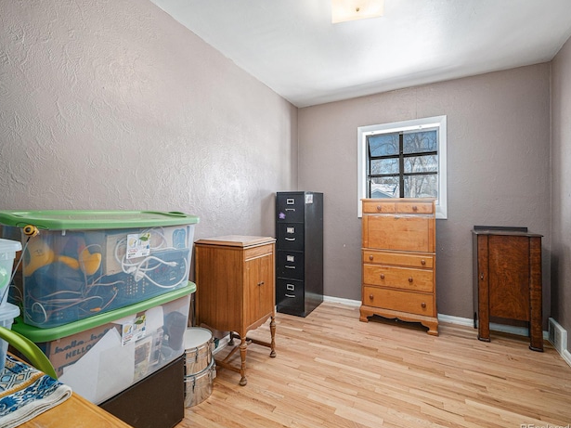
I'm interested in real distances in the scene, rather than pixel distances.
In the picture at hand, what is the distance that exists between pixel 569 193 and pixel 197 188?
3046 millimetres

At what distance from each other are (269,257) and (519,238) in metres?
2.19

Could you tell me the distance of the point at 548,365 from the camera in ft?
6.96

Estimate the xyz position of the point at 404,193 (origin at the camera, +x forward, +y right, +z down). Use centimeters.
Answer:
(331, 144, -25)

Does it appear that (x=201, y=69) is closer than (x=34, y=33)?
No

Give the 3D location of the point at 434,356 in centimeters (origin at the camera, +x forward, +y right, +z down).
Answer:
(226, 124, 118)

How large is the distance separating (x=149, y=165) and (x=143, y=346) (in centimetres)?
114

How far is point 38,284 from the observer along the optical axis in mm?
996

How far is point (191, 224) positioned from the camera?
1.52 meters

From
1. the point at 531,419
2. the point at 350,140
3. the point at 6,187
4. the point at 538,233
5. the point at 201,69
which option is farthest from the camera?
the point at 350,140

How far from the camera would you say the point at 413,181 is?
3.27 m

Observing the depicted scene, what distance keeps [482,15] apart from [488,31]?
0.85ft

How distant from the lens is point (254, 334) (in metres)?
2.66

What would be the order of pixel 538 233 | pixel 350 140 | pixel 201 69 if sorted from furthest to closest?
pixel 350 140, pixel 538 233, pixel 201 69

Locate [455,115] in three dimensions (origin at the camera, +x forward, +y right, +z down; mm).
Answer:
(2967, 1846, -1071)

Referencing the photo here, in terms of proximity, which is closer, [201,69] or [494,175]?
[201,69]

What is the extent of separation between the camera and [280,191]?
3.38 meters

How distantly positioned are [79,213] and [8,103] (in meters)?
0.56

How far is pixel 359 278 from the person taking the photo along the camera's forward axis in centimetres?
344

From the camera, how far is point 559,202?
2431 millimetres

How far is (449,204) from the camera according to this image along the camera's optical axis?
300 centimetres

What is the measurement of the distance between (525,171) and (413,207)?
44.4 inches
